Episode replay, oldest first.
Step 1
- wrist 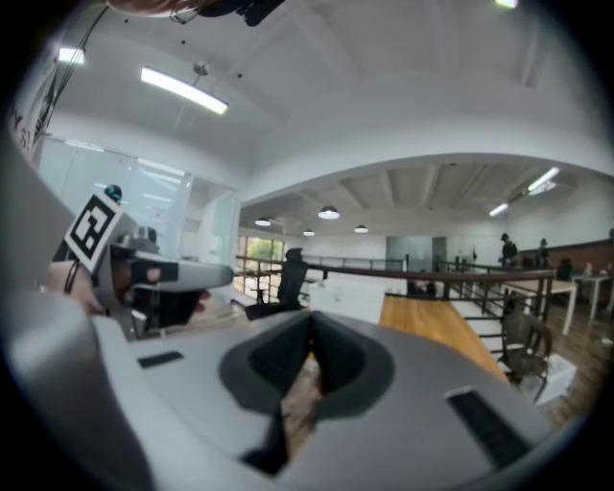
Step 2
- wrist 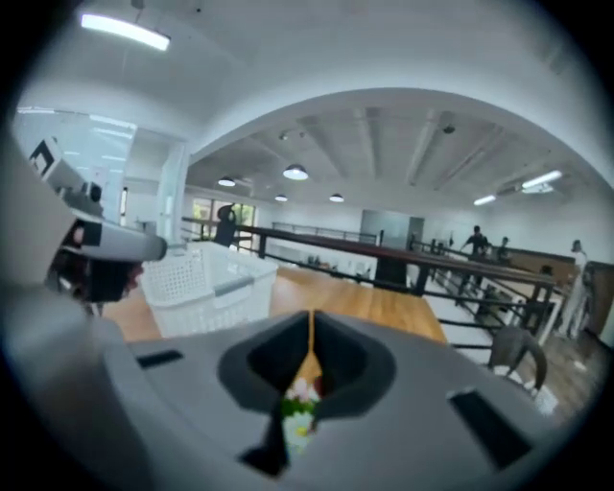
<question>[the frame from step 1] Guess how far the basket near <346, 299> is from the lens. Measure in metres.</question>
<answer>around 0.61 meters</answer>
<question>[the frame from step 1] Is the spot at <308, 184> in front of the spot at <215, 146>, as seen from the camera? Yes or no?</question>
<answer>yes</answer>
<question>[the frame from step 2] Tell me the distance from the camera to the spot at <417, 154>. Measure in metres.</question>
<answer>around 3.27 meters</answer>
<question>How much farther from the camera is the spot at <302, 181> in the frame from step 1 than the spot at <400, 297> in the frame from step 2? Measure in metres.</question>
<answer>1.39 meters</answer>
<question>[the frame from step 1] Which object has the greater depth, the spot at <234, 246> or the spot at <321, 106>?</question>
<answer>the spot at <234, 246></answer>
